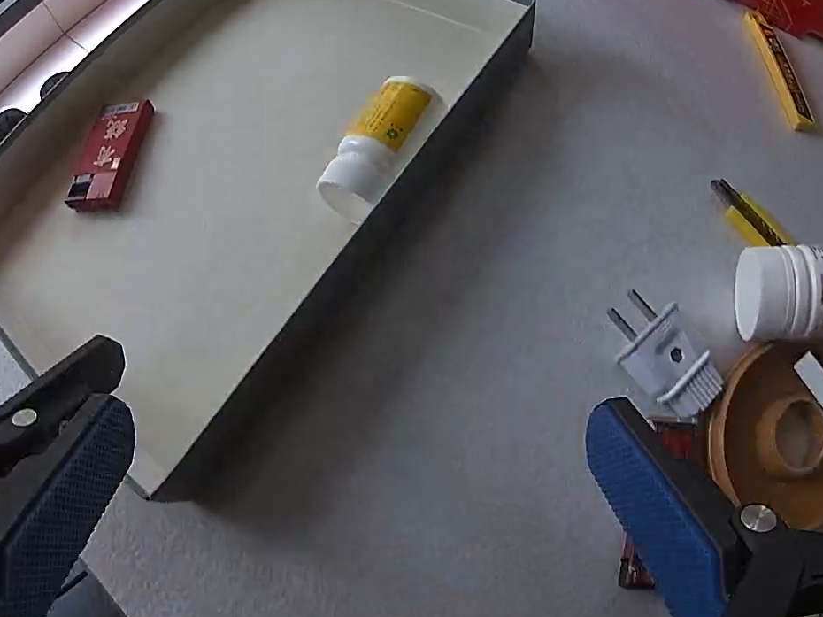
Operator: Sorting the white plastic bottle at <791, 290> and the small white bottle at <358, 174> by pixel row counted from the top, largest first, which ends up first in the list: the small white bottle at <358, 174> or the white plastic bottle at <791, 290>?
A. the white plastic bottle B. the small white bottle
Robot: A
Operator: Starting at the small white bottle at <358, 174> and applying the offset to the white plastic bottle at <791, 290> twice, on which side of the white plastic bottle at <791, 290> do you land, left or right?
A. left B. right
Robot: B
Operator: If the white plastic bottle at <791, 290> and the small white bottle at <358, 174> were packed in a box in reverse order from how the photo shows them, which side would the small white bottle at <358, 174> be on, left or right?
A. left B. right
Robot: B
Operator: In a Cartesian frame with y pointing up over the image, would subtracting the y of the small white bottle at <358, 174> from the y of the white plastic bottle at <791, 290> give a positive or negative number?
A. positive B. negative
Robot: B
